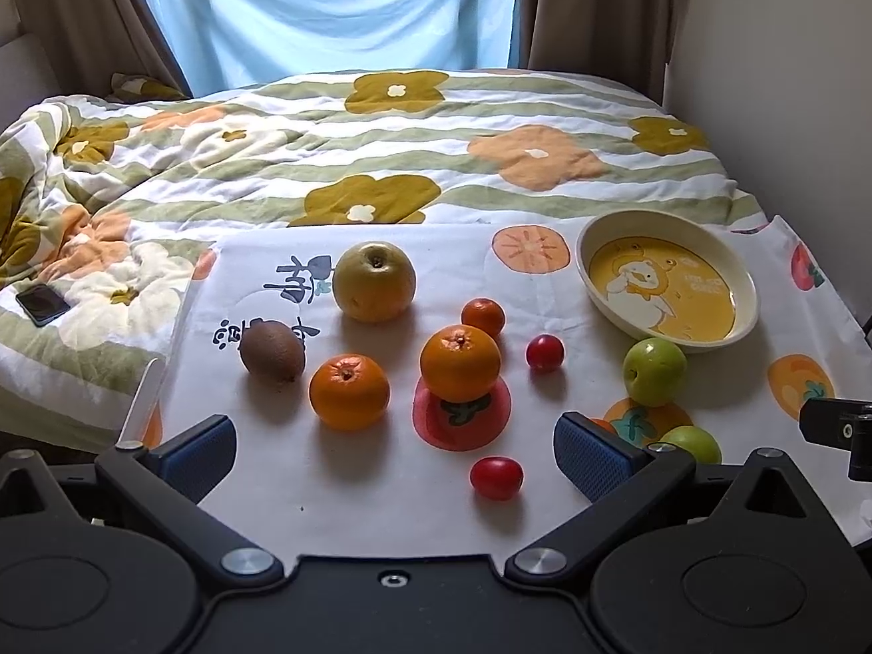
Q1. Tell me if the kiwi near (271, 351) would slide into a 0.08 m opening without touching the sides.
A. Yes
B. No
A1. A

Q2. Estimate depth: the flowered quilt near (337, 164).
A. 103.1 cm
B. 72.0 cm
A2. A

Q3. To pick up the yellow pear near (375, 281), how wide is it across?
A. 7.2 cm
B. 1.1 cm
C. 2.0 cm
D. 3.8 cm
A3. A

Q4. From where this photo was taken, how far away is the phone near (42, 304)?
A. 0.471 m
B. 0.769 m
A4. B

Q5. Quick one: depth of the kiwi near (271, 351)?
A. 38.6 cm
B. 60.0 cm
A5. A

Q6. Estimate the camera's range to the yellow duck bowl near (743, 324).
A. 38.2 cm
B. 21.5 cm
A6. A

